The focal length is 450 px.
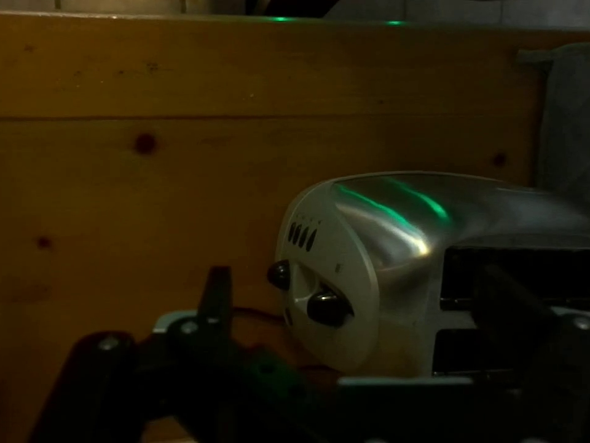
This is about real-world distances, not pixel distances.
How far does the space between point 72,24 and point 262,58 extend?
0.156 meters

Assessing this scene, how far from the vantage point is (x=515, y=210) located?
298 mm

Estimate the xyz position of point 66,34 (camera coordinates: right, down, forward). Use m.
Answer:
(-0.185, -0.151, 0.355)

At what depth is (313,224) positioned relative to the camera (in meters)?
0.330

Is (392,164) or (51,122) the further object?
(392,164)

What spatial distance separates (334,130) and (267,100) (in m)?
0.067

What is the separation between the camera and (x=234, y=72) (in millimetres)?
389

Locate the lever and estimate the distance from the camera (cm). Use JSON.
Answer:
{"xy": [329, 309], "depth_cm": 27.3}

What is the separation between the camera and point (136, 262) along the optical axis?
0.396m

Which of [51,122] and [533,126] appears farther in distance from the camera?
[533,126]

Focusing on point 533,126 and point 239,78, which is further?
point 533,126

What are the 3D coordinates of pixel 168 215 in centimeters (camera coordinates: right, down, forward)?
(-11.3, -0.6, 39.5)

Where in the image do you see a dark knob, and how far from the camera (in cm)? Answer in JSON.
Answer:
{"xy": [279, 274], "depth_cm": 35.4}

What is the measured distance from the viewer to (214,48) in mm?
382

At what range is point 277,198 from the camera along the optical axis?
0.416 metres

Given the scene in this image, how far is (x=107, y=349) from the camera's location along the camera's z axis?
101 millimetres

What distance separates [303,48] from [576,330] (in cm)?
34.1

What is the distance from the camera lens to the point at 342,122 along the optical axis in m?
0.418

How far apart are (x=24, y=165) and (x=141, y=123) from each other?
101 mm
